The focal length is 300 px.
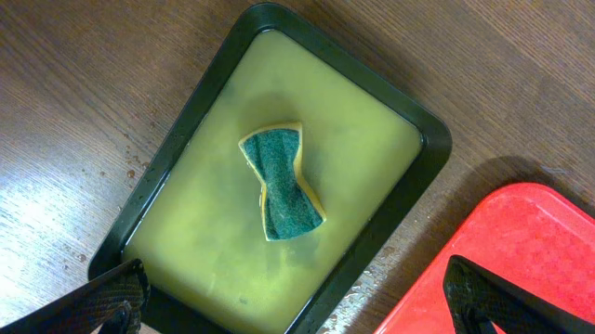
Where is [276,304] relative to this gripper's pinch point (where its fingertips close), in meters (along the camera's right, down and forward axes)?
(-0.020, 0.098, 0.192)

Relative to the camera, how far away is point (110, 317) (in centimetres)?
7.8

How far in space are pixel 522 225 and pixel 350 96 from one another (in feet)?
0.66

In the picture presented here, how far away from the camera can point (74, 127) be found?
10.35 inches

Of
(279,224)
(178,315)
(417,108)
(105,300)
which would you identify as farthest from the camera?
(178,315)

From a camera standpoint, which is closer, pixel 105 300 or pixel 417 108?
pixel 105 300

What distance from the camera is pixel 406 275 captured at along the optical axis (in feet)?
0.94

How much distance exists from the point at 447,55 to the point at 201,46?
0.695 feet

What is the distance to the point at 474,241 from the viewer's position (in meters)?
0.28

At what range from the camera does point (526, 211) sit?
277 millimetres

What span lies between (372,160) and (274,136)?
0.299 feet

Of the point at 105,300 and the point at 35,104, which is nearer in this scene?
the point at 105,300

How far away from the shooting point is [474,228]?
27.9 centimetres

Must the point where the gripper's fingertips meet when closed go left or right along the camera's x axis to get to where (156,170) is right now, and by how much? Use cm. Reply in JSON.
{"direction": "left", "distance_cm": 11.2}

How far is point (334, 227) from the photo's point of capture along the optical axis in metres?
0.28

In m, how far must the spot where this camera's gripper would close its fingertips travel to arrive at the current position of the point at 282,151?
0.15

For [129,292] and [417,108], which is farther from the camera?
[417,108]

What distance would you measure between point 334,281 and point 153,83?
0.24m

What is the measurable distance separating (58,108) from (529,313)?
1.101 feet

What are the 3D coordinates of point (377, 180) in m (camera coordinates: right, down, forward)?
(0.071, 0.011, 0.270)

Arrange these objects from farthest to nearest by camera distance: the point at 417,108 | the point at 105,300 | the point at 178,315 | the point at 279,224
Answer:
the point at 178,315, the point at 279,224, the point at 417,108, the point at 105,300

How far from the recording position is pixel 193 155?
264 millimetres

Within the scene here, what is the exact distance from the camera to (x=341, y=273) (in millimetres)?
271

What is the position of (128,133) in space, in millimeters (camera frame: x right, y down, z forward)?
(-150, -31, 264)

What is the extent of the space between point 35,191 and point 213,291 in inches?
7.28

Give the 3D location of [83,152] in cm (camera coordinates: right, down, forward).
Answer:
(-19.2, -1.3, 26.6)

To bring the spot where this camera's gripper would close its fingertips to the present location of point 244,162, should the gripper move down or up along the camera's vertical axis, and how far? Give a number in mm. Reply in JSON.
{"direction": "up", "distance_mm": 38}
